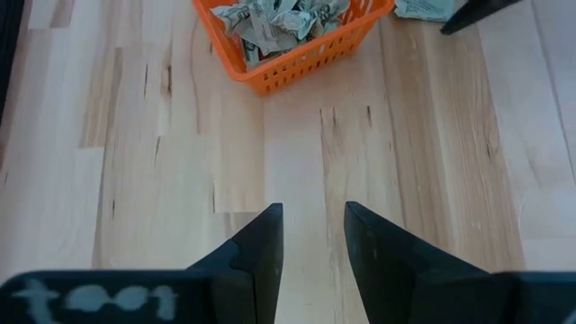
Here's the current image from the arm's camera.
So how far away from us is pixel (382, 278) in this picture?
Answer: about 2.9 inches
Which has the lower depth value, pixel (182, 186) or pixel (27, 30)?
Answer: pixel (182, 186)
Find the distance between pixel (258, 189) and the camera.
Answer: about 8.6 inches
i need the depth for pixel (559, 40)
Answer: about 8.9 inches
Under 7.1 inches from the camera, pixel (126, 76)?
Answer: no
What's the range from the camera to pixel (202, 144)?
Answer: about 9.0 inches
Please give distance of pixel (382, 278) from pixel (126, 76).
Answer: about 10.3 inches
